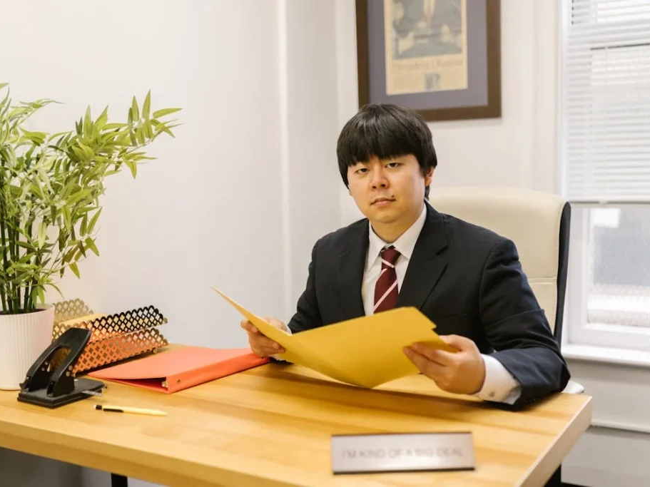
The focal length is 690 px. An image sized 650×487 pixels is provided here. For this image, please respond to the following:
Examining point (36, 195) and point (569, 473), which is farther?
point (569, 473)

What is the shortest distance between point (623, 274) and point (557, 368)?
140 centimetres

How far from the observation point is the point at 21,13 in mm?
1486

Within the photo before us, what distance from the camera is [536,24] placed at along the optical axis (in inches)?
92.1

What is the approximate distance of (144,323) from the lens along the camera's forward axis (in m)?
1.50

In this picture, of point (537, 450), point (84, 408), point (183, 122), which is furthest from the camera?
point (183, 122)

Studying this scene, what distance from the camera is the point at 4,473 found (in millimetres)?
1481

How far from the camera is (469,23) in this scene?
7.92ft

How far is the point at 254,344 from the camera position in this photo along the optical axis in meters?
1.32

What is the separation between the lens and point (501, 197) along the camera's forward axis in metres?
1.86

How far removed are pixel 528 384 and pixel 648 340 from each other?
150cm

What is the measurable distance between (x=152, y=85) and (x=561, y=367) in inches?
49.4

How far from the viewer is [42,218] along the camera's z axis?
1287mm

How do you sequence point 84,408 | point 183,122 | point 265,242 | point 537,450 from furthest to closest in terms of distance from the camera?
1. point 265,242
2. point 183,122
3. point 84,408
4. point 537,450

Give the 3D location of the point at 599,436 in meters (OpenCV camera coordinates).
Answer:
(0.93, 0.65, 2.32)

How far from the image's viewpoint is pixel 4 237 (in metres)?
1.23

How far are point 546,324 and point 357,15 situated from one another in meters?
1.73

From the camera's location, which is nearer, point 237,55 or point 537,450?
point 537,450

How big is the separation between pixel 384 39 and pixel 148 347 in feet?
5.22

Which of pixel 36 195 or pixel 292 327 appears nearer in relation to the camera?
pixel 36 195

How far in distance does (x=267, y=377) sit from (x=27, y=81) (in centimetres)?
84

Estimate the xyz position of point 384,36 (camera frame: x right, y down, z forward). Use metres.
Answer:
(0.22, -0.78, 2.57)

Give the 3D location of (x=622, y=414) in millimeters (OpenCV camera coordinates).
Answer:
(987, 568, 2281)
